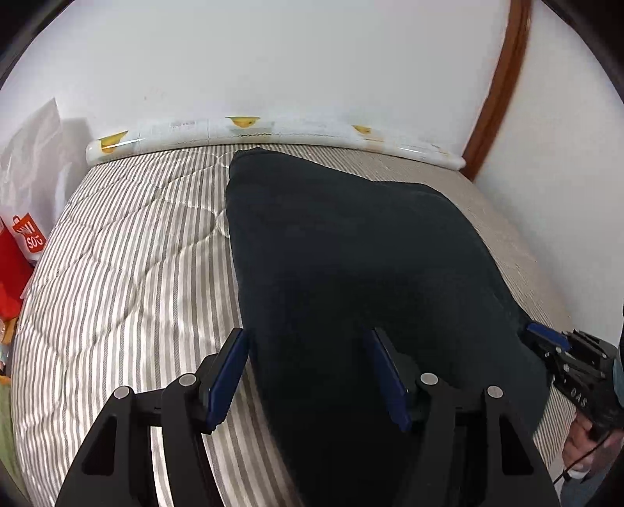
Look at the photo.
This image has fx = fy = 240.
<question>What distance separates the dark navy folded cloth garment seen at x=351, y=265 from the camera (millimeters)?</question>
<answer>139 mm</answer>
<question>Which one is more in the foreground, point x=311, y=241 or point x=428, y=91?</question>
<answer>Point x=311, y=241</answer>
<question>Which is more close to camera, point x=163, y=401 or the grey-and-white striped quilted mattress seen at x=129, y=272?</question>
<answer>Point x=163, y=401</answer>
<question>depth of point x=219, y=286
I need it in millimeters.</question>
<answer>184 mm</answer>
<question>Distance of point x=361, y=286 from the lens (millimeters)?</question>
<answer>131 mm</answer>
